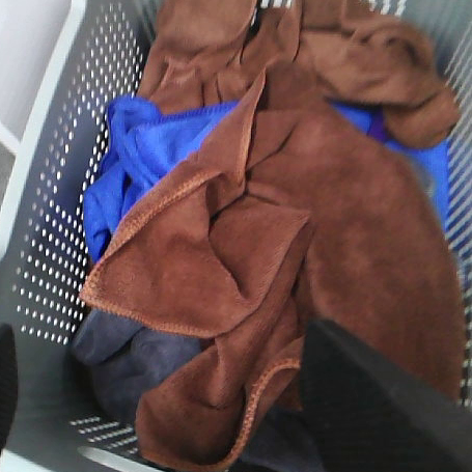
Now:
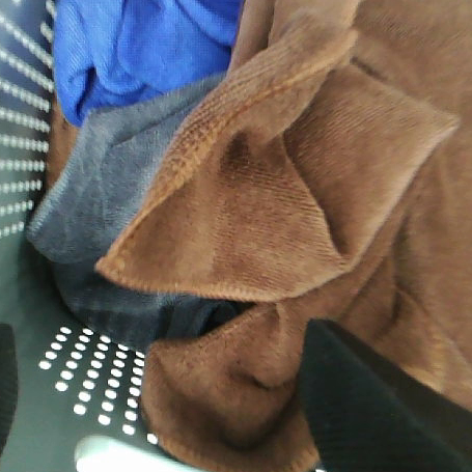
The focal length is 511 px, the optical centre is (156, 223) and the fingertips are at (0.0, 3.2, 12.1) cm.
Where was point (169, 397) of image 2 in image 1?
[153, 425]
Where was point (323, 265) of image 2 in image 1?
[235, 306]
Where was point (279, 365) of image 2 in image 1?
[223, 387]
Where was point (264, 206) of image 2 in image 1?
[193, 274]
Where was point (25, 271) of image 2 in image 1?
[71, 378]
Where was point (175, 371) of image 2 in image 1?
[155, 404]
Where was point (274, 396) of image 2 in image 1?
[223, 413]
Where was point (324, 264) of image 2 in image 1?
[235, 305]
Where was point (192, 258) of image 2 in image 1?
[144, 299]
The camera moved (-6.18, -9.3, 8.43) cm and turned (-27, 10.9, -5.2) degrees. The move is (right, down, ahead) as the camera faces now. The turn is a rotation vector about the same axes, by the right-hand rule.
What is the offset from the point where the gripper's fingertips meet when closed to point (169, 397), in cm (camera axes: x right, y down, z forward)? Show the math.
In image 1: (153, 425)
Lens distortion: small
Without the rotation = (153, 425) rotated by (27, -10.9, 5.2) degrees = (49, 170)
Disparity in y = 170 - 397 = -227 px
Pixels from centre = 170 - 223 = -53 px
Depth = (focal length * move down - pixels from centre * move ahead) / disparity = (511 * (-9.3) - (-53) * 8.43) / (-227) = (-4752.3 - (-446.79)) / (-227) = -4305.51 / (-227) = 19.0 cm
Right of the camera = (x - centre x) * depth / focal length = (169 - 156) * 19.0 / 511 = 0.5 cm
Down from the camera = (y - centre y) * depth / focal length = (397 - 223) * 19.0 / 511 = 6.5 cm
Offset = (right, down, depth) - fingertips = (0.5, 6.5, 19.0) - (0.0, 3.2, 12.1) = (0.5, 3.3, 6.9) cm
If I closed now, would that point be between the fingertips? no
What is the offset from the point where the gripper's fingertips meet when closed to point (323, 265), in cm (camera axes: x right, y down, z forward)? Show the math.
In image 1: (235, 306)
Lens distortion: small
Without the rotation = (235, 306) rotated by (27, -10.9, 5.2) degrees = (140, 62)
Disparity in y = 62 - 265 = -203 px
Pixels from centre = 62 - 223 = -161 px
Depth = (focal length * move down - pixels from centre * move ahead) / disparity = (511 * (-9.3) - (-161) * 8.43) / (-203) = (-4752.3 - (-1357.23)) / (-203) = -3395.07 / (-203) = 16.7 cm
Right of the camera = (x - centre x) * depth / focal length = (323 - 156) * 16.7 / 511 = 5.5 cm
Down from the camera = (y - centre y) * depth / focal length = (265 - 223) * 16.7 / 511 = 1.4 cm
Offset = (right, down, depth) - fingertips = (5.5, 1.4, 16.7) - (0.0, 3.2, 12.1) = (5.5, -1.8, 4.6) cm
If I closed now, would that point be between the fingertips? no
